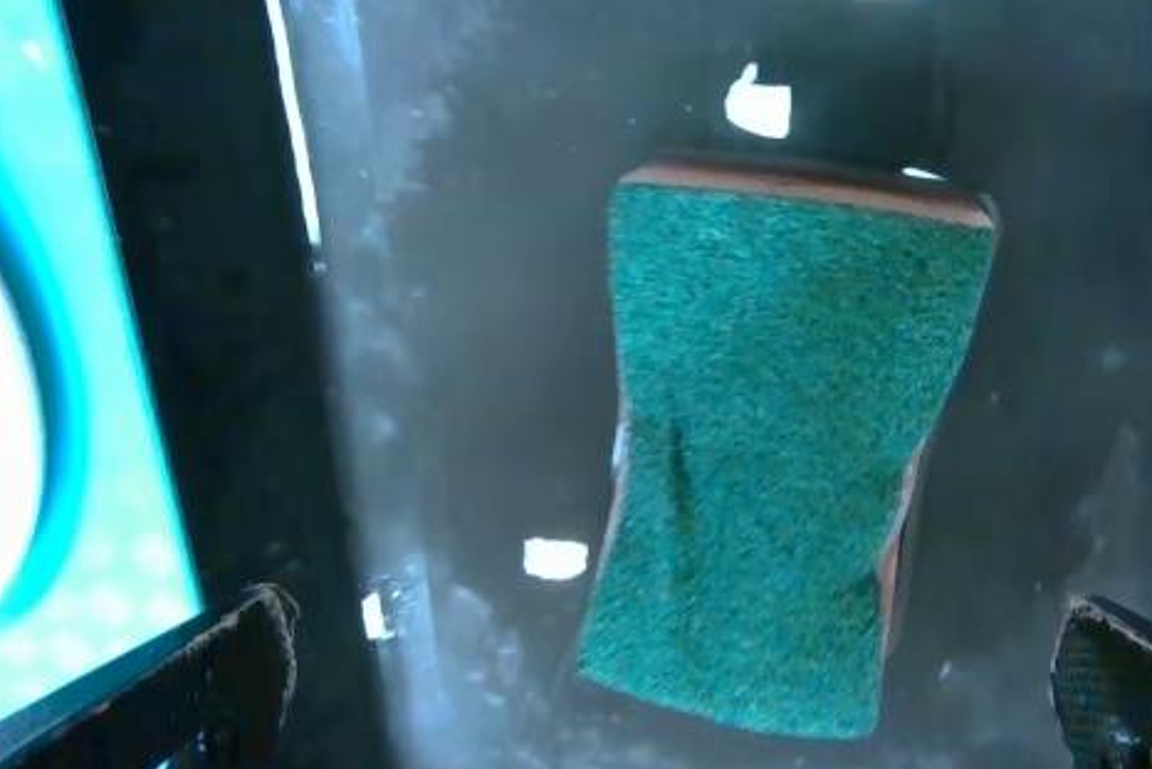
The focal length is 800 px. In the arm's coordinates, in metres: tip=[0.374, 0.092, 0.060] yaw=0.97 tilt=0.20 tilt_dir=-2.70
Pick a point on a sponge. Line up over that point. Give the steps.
Sponge: at (787, 446)
Where the gripper would land: (708, 486)
Offset right in the image ≈ 0.012 m
Offset up in the image ≈ 0.008 m
Image right, in the arm's axes = (cos(yaw), sin(yaw)) = (cos(0.97), sin(0.97)) = (0.565, 0.825)
Image up, in the arm's axes = (-sin(yaw), cos(yaw)) = (-0.825, 0.565)
Move = offset right × image right + offset up × image up = 0.012 × (0.565, 0.825) + 0.008 × (-0.825, 0.565) = (0.000, 0.014) m
Target = tip + move = (0.374, 0.092) + (0.000, 0.014) = (0.374, 0.106) m
Distance to move = √(0.000² + 0.014²) = 0.014 m
Lined up to begin with (within 0.02 m)? 0.014 < 0.02, so yes
